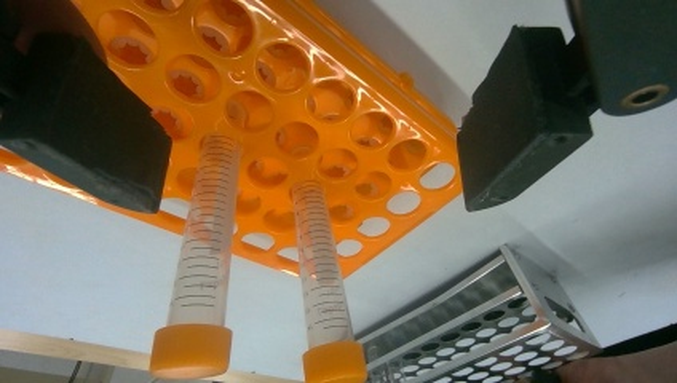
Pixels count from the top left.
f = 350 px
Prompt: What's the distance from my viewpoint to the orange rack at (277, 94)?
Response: Close to 12.9 cm.

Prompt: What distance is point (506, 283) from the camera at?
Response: Estimated at 28.6 cm.

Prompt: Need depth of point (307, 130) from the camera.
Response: Around 14.6 cm.

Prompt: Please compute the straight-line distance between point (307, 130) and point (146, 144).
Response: approx 7.1 cm

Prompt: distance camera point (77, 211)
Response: 22.2 cm from the camera.

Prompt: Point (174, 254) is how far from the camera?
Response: Its depth is about 26.2 cm.

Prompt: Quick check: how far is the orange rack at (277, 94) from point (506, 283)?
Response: About 25.2 cm apart.

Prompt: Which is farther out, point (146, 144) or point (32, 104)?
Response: Point (146, 144), I'd say.

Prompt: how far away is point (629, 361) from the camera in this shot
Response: It's about 27.7 cm away.

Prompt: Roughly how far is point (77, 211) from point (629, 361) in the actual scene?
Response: ~42.4 cm

